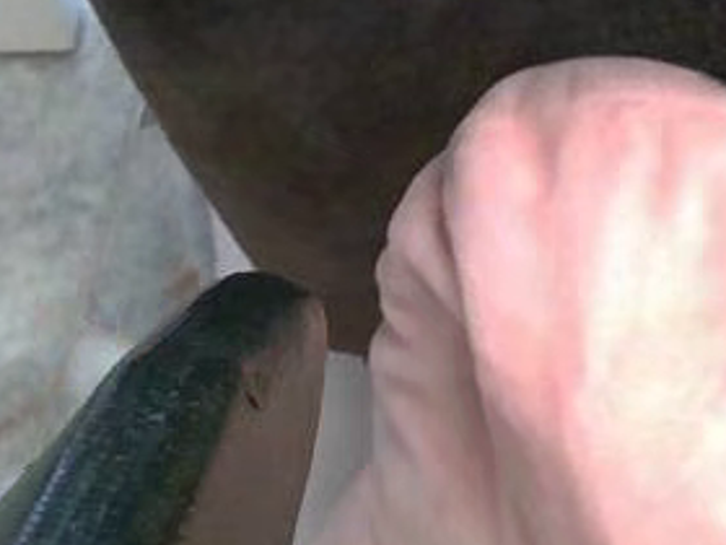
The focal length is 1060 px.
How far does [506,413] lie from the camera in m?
0.186

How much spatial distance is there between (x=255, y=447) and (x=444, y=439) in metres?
0.133

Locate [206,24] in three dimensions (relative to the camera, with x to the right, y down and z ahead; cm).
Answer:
(-3.6, -5.8, 25.2)

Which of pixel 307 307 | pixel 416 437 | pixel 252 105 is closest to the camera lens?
pixel 307 307

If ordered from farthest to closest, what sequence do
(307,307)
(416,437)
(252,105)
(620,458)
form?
(252,105)
(416,437)
(620,458)
(307,307)

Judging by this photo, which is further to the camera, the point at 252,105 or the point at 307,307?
the point at 252,105

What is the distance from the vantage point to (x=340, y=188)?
295 millimetres

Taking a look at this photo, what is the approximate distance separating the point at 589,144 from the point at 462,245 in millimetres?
29

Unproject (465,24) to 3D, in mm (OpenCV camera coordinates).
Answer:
(23, -54, 228)

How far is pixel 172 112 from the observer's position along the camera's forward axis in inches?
11.50

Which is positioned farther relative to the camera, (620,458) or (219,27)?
(219,27)

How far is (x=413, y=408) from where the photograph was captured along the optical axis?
0.719ft

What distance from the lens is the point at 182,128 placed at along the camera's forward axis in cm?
29.6

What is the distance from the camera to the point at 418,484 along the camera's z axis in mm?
222

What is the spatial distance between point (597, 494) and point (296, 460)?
97 millimetres

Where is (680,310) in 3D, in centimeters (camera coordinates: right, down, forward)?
(5.6, 0.6, 17.8)

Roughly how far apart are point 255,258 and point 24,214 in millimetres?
257

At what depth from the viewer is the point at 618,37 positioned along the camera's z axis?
224 mm

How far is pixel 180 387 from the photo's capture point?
76mm

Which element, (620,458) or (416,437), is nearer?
(620,458)

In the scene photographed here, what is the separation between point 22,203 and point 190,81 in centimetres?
33.3

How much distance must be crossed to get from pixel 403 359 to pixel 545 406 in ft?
0.146

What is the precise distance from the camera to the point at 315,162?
0.287 metres
